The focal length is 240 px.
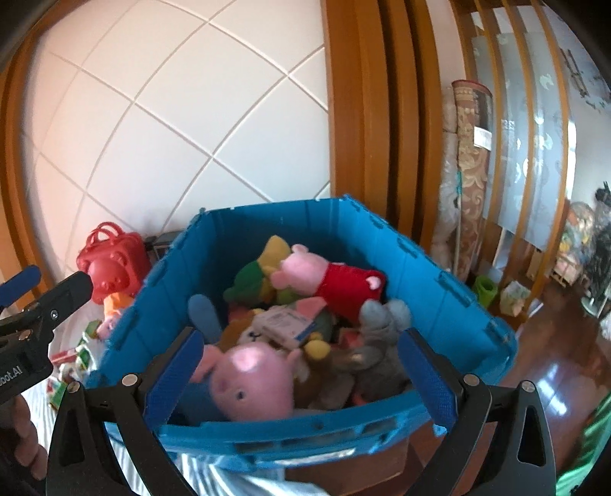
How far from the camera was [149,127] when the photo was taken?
627mm

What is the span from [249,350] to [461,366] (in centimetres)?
22.8

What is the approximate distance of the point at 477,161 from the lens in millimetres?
773

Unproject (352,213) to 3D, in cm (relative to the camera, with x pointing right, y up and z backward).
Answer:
(11.2, 10.0, -50.7)

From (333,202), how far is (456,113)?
829 mm

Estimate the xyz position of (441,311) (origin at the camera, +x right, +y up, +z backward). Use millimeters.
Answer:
(168, -65, -243)

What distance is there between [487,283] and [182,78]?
1743 mm

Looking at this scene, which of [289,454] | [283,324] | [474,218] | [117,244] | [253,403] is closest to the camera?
[289,454]

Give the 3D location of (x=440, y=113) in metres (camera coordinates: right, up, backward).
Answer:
(0.560, 0.584, -0.694)

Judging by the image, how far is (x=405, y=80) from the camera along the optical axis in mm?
611

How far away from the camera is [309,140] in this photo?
31.76 inches

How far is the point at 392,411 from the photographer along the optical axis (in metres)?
0.124

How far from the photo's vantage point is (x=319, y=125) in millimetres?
785

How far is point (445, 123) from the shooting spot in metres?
0.749

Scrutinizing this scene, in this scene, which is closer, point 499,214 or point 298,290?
point 298,290

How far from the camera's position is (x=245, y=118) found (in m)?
0.717

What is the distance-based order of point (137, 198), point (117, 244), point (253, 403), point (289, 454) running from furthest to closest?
point (137, 198) > point (117, 244) > point (253, 403) > point (289, 454)

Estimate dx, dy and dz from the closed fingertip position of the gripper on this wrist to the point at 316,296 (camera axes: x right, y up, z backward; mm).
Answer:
(23, -27, -261)

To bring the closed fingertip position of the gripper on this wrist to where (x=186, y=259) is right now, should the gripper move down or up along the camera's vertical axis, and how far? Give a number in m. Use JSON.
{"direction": "up", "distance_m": 0.034}

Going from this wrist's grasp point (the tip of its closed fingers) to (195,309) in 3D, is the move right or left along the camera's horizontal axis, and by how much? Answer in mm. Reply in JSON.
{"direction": "left", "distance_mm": 170}

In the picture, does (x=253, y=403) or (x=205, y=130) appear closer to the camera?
(x=253, y=403)

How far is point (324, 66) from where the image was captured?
0.670 m

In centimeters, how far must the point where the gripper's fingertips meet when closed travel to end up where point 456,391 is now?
8.8

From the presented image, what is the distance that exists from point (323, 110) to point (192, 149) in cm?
50.6

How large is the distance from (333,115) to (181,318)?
2.345 feet

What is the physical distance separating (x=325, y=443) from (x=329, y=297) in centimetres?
25.9
